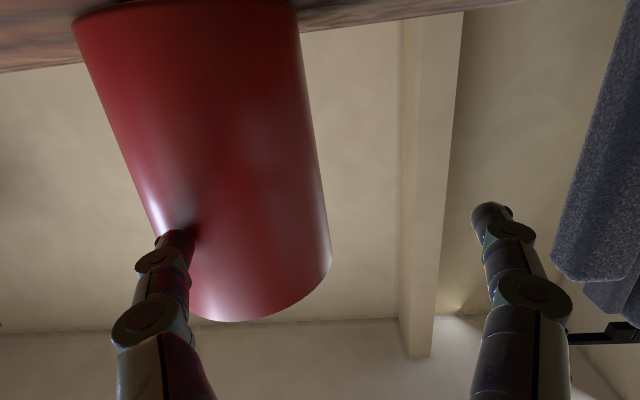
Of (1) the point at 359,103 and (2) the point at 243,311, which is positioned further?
(1) the point at 359,103

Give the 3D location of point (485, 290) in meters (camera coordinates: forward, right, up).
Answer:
(2.425, 1.420, -0.776)

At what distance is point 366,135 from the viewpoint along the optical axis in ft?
6.13

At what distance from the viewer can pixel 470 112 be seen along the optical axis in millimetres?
1774

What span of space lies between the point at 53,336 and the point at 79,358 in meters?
0.57

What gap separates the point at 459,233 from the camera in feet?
7.15

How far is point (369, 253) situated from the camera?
2.30 meters

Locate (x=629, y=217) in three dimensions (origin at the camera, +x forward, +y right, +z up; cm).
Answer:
(84.6, 92.6, -5.2)

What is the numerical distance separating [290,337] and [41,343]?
2.53m

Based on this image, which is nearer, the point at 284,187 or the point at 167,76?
the point at 167,76

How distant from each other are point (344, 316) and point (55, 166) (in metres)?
2.61

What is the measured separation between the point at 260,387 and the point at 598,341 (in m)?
2.10

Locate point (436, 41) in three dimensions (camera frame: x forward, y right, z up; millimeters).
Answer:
(1265, 521, 709)

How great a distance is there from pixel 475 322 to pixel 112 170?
3.18 meters

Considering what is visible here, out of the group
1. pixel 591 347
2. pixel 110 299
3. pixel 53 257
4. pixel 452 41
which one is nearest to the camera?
pixel 452 41

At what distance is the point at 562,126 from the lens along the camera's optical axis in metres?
1.79

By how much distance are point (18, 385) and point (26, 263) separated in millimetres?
1035

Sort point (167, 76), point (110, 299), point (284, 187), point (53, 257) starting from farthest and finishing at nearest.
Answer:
point (110, 299) > point (53, 257) > point (284, 187) > point (167, 76)

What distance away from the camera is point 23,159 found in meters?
2.06

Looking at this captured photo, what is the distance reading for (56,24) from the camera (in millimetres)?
84

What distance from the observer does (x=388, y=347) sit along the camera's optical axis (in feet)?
7.75

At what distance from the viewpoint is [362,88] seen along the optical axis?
1.74 meters

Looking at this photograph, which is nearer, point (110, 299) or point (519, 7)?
point (519, 7)
